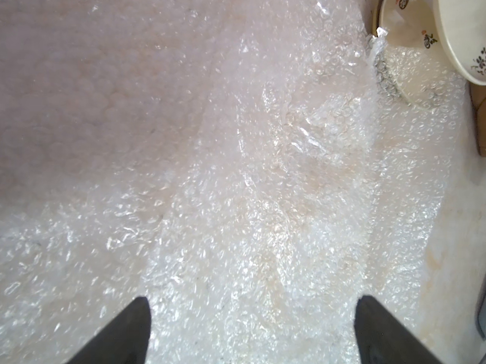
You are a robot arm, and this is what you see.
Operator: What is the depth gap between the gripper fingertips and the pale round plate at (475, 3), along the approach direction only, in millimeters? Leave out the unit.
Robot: 273
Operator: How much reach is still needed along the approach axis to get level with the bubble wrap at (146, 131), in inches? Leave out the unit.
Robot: 4.1
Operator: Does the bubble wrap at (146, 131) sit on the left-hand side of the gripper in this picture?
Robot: yes
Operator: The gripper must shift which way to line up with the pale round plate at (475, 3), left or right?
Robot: right
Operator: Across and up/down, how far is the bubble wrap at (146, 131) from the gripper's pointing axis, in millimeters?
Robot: left by 72 / up by 29
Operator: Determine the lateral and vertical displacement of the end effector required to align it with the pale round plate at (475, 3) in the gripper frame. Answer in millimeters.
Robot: right by 253 / up by 112
